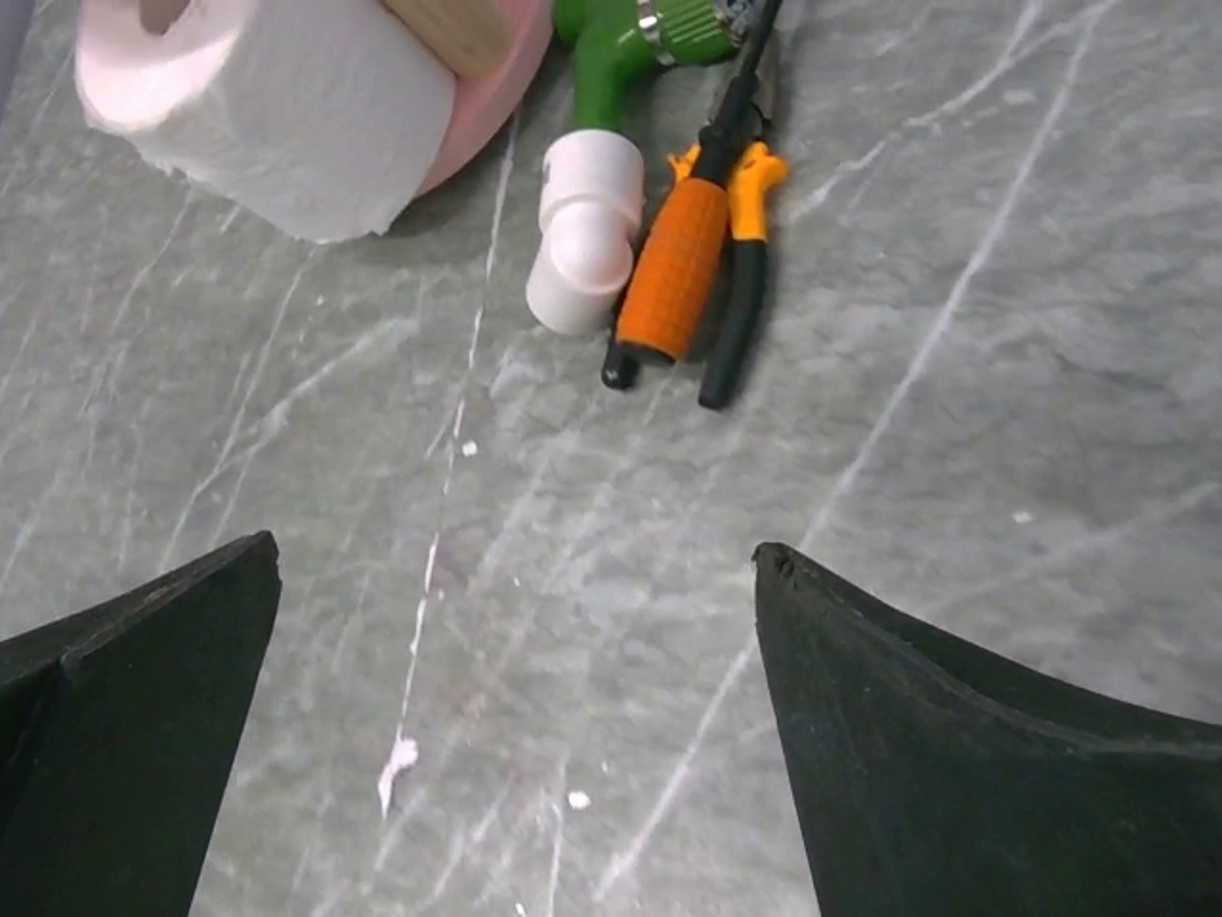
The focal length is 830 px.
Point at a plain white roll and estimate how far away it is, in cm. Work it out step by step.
Position in the image: (281, 96)
Endpoints: (88, 121), (447, 121)
Apparent size = 447 - 88 = 359 px
Real size ≈ 13.6 cm
Depth = focal length * real size / apparent size = 830 * 13.6 / 359 = 31.4 cm
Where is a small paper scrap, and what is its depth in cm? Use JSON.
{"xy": [405, 753], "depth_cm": 33.4}
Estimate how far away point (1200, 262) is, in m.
0.231
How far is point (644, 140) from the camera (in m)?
0.332
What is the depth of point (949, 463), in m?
0.254
